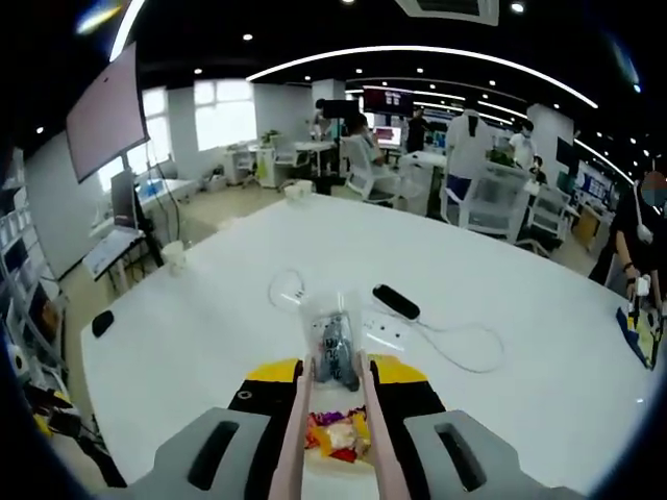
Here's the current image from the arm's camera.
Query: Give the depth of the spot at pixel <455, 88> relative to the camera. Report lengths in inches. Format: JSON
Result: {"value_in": 145.2}
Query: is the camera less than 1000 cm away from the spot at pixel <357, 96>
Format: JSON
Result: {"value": true}
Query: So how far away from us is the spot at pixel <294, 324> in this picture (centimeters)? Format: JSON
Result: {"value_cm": 42.2}
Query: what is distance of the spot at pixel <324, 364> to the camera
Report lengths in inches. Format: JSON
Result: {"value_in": 4.8}
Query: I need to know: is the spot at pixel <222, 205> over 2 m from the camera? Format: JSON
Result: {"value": true}
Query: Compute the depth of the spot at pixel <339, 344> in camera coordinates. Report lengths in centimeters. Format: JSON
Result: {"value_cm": 12.9}
